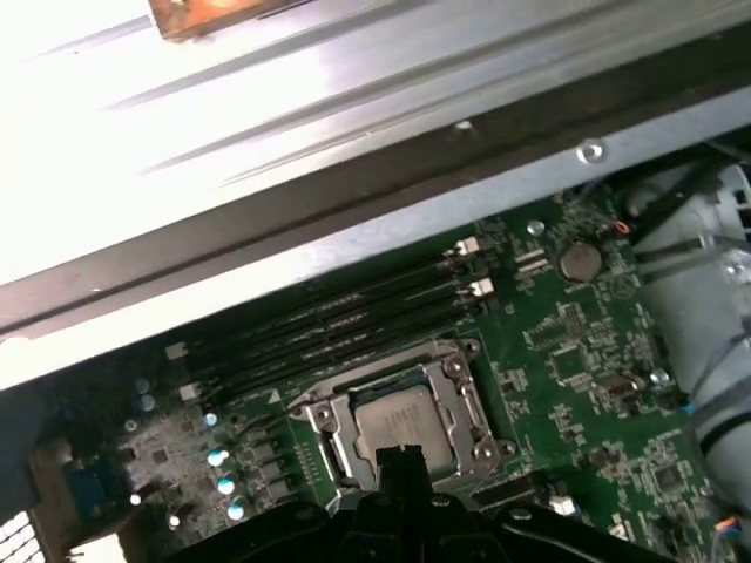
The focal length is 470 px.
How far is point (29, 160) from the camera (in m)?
0.255
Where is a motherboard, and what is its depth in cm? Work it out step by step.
Pixel: (496, 345)
Endpoints: (143, 540), (669, 365)
Apparent span = √((669 − 143)² + (540 − 365)²) = 554 px
Actual span ≈ 28.1 cm
Distance = focal length × actual span ÷ apparent span = 470 × 28.1 ÷ 554 = 23.8 cm
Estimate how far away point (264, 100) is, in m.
0.257
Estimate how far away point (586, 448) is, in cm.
24.0
